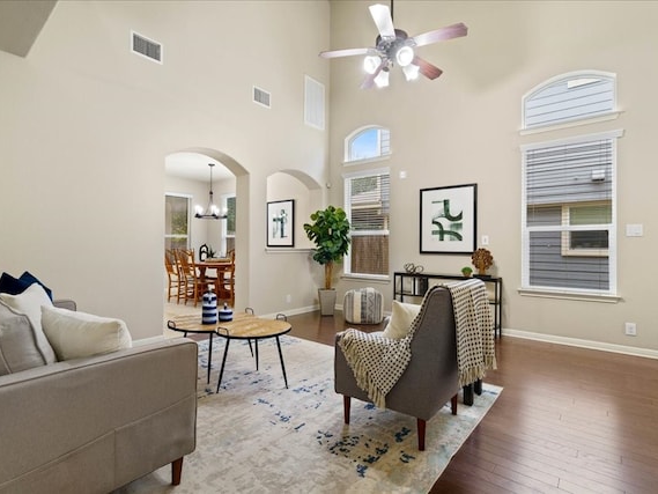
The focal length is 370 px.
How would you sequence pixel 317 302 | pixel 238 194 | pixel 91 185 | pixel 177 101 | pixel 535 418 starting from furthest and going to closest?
pixel 317 302
pixel 238 194
pixel 177 101
pixel 91 185
pixel 535 418

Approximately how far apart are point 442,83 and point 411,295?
124 inches

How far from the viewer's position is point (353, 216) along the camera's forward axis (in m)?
6.51

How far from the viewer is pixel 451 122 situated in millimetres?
5294

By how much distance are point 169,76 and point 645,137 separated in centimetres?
536

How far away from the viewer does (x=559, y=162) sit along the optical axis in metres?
4.50

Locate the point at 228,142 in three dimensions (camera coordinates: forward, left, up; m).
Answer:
(5.03, 1.38, 1.42)

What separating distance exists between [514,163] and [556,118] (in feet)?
2.24

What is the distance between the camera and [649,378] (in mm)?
3302

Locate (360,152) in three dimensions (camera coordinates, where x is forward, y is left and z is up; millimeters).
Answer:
(6460, -544, 1661)

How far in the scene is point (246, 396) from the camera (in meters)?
2.86

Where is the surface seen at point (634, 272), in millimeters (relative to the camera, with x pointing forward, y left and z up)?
(4009, -3304, -275)

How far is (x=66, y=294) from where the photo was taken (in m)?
3.62

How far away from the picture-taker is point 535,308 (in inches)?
182

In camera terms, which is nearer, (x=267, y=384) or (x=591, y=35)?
(x=267, y=384)

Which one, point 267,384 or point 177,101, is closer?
point 267,384

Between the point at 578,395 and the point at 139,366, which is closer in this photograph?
the point at 139,366

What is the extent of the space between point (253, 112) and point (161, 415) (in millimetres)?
4612

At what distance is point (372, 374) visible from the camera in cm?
219

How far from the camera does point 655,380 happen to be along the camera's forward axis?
3.28m

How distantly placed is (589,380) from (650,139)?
2649mm

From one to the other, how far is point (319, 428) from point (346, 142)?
514 centimetres

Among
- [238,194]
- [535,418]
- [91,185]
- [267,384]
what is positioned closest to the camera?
[535,418]
